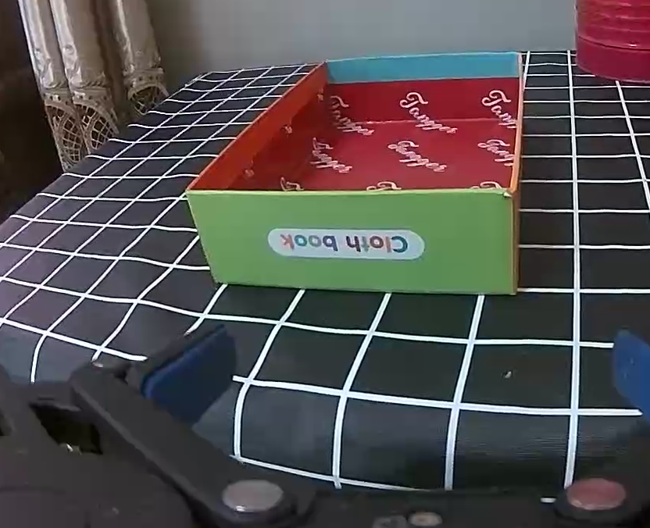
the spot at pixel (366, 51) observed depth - 27 in.
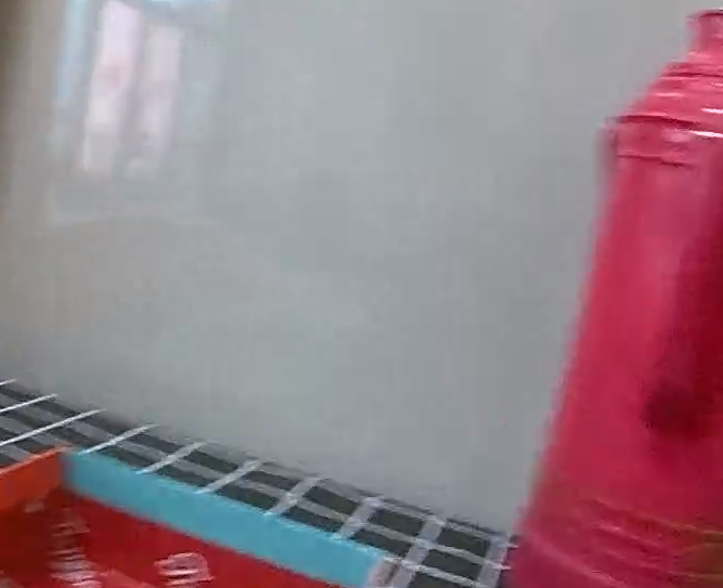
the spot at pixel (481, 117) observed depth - 22 in.
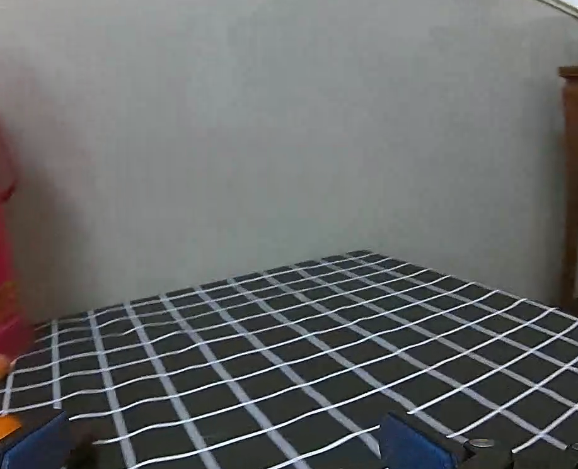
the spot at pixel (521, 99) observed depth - 36 in.
